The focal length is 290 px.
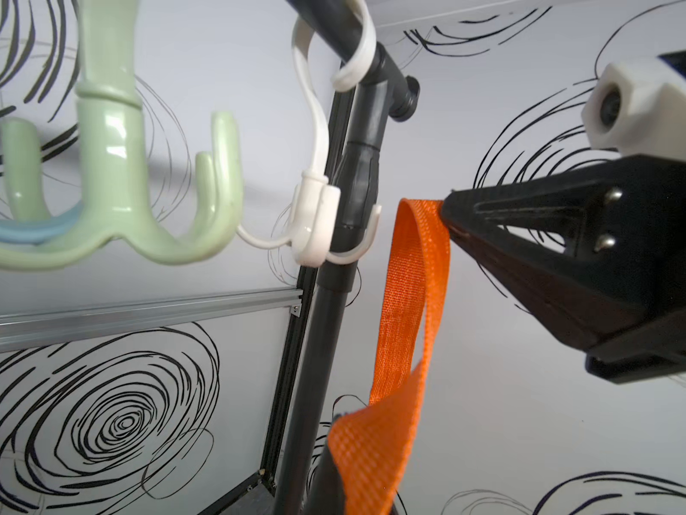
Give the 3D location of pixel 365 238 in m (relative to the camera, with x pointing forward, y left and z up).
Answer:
(0.187, -0.015, 0.011)

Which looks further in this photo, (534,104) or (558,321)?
(534,104)

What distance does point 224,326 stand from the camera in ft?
1.749

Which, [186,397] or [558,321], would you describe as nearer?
[558,321]

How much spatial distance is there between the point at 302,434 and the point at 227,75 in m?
0.447

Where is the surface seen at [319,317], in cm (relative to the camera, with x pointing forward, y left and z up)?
(20.5, 1.7, -4.0)

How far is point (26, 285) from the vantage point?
31.7cm

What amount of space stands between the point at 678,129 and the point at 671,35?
0.376 metres

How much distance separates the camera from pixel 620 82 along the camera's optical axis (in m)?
0.146

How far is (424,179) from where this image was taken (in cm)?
51.8

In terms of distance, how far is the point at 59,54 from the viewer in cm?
29.3

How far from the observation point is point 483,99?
0.463 meters

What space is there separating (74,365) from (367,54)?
476mm

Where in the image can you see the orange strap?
[404, 289]

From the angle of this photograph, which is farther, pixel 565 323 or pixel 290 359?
pixel 290 359

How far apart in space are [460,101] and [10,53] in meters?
0.550

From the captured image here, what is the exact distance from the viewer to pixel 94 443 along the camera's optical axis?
41.3 centimetres

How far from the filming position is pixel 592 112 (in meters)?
0.169
